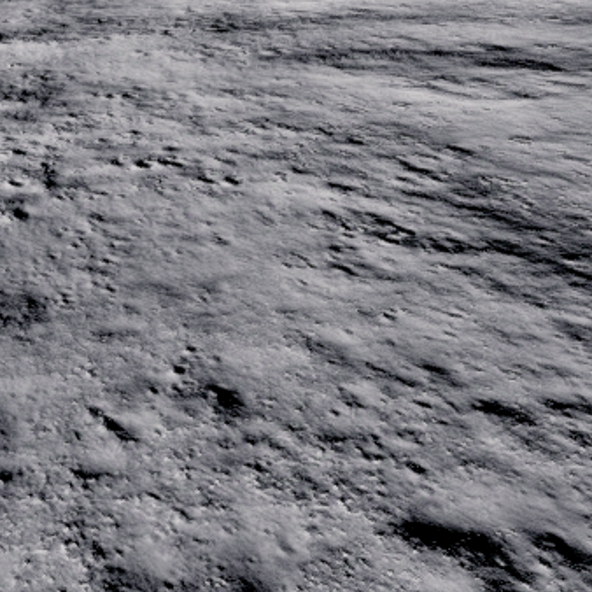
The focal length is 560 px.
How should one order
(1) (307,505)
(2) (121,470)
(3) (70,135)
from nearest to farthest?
(1) (307,505) → (2) (121,470) → (3) (70,135)

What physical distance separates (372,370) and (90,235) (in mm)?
9752

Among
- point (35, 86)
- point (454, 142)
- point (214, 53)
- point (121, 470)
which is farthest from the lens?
point (214, 53)

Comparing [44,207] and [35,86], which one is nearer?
[44,207]

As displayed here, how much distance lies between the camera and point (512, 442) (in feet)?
30.8

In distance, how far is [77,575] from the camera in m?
7.13

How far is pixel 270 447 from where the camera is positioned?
9228 mm

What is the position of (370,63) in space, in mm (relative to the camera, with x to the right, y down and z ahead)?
(4199, -13406, 35312)

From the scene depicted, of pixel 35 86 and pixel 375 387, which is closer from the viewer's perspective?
pixel 375 387

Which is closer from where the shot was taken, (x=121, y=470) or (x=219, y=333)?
(x=121, y=470)

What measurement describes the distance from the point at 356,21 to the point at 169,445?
47416mm

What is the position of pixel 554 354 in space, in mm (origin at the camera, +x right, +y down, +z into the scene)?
(5080, 1232, 11489)

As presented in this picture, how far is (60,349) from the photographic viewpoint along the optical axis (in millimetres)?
11654

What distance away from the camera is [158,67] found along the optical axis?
36.4 meters

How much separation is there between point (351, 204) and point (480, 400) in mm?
9180

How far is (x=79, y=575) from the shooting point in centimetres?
713

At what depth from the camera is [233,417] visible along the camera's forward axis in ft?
32.4

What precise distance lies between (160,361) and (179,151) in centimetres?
1339

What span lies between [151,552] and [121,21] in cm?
5680

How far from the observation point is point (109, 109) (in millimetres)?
28203

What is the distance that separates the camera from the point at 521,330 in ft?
40.2

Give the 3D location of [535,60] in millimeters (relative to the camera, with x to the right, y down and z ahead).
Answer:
(13360, -13065, 34758)

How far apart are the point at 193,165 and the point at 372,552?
1675 centimetres
